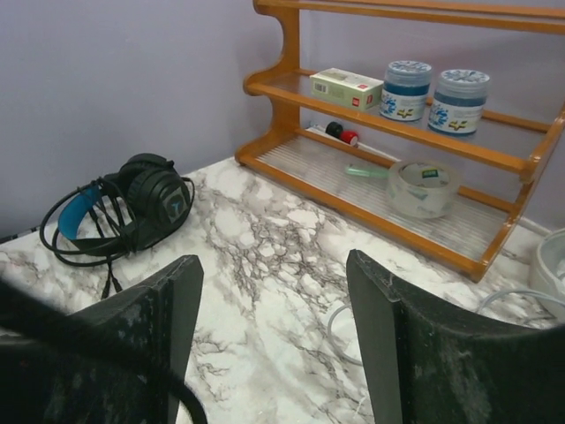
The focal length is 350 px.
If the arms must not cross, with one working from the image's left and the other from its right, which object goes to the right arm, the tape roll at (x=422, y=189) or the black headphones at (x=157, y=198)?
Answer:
the tape roll
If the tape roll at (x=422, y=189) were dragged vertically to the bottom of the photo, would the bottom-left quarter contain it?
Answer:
no
